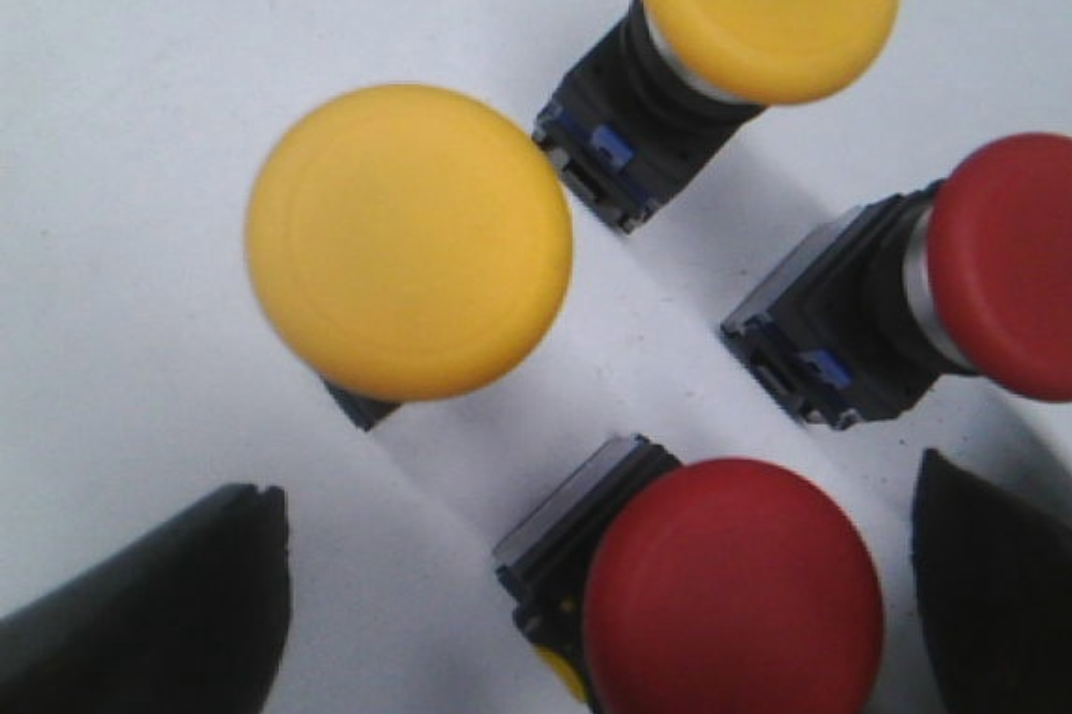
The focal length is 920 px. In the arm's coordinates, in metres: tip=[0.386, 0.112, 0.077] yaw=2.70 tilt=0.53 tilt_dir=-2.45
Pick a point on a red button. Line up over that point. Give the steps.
Red button: at (734, 604)
Spot straight below the gripper: (597, 596)
Offset right in the image ≈ 0.015 m
Offset up in the image ≈ 0.001 m
Image right, in the arm's axes = (cos(yaw), sin(yaw)) = (cos(2.70), sin(2.70)) = (-0.904, 0.427)
Image up, in the arm's axes = (-sin(yaw), cos(yaw)) = (-0.427, -0.904)
Move = offset right × image right + offset up × image up = 0.015 × (-0.904, 0.427) + 0.001 × (-0.427, -0.904) = (-0.014, 0.006) m
Target = tip + move = (0.386, 0.112) + (-0.014, 0.006) = (0.372, 0.118) m
Distance to move = √((-0.014)² + 0.006²) = 0.015 m
Lined up to begin with (within 0.02 m)? 0.015 < 0.02, so yes
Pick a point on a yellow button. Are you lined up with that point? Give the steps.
Yellow button: at (408, 242)
Spot straight below the gripper: (597, 596)
Offset right in the image ≈ -0.026 m
Offset up in the image ≈ 0.041 m
Image right, in the arm's axes = (cos(yaw), sin(yaw)) = (cos(2.70), sin(2.70)) = (-0.904, 0.427)
Image up, in the arm's axes = (-sin(yaw), cos(yaw)) = (-0.427, -0.904)
Move = offset right × image right + offset up × image up = -0.026 × (-0.904, 0.427) + 0.041 × (-0.427, -0.904) = (0.006, -0.048) m
Target = tip + move = (0.386, 0.112) + (0.006, -0.048) = (0.392, 0.064) m
Distance to move = √(0.006² + (-0.048)²) = 0.048 m
Lined up (within 0.02 m)? 0.048 ≥ 0.02, so no
